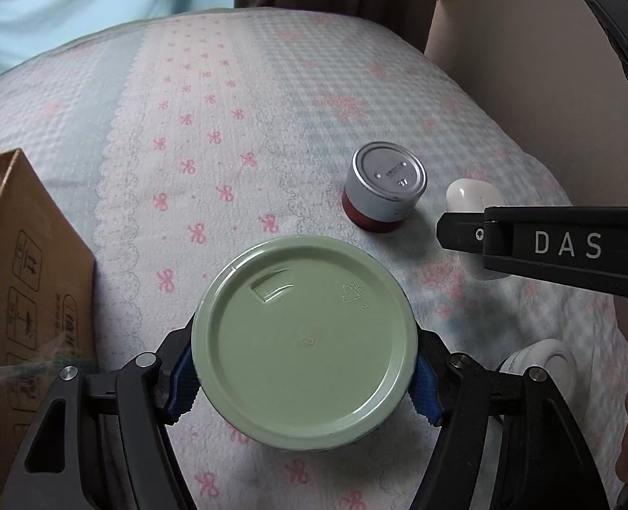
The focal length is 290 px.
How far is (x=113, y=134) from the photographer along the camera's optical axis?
198mm

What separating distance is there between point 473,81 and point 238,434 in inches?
29.23

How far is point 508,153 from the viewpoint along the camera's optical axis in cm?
28.4

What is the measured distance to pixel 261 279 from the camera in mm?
86

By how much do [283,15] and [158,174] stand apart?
1.372 ft

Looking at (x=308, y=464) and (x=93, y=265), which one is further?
(x=93, y=265)

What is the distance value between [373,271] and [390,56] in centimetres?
43.2

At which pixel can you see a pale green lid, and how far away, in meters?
[304, 341], 0.079 meters

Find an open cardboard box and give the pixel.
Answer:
(23,271)

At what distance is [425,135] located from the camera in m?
0.262

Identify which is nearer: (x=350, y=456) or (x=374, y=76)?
(x=350, y=456)

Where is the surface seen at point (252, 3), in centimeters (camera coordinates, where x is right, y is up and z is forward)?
(-14.0, 58.1, 46.8)

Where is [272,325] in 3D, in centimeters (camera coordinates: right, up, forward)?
(-1.2, -2.0, 8.0)

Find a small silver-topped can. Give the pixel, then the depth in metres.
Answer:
(385, 185), 0.173 metres

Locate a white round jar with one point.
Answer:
(542,360)

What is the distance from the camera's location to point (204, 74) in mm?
263

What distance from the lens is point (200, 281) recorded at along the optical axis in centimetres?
16.1

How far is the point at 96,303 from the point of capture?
14.1 centimetres

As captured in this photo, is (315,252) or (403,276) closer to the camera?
(315,252)

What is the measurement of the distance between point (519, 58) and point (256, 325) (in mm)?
663

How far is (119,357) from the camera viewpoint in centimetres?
13.0
